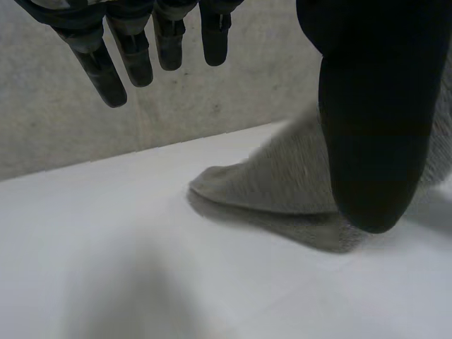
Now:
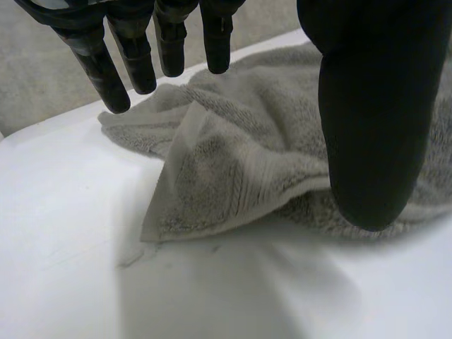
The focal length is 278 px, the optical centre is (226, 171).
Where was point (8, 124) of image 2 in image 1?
out of view
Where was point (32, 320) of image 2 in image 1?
out of view
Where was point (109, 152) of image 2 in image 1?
out of view
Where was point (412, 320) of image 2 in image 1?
out of view
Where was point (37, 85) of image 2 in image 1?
out of view
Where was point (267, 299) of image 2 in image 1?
out of view
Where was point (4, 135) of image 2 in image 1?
out of view
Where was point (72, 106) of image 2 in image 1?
out of view
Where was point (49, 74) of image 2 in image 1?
out of view
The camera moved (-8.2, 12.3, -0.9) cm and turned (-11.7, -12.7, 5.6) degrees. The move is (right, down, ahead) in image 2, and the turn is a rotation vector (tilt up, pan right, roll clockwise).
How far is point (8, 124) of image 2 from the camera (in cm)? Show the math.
Match in image 1: out of view, so can't triangulate
Estimated depth ≈ 60.8 cm
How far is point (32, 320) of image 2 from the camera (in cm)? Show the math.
Match in image 1: out of view, so can't triangulate
Estimated depth ≈ 14.9 cm
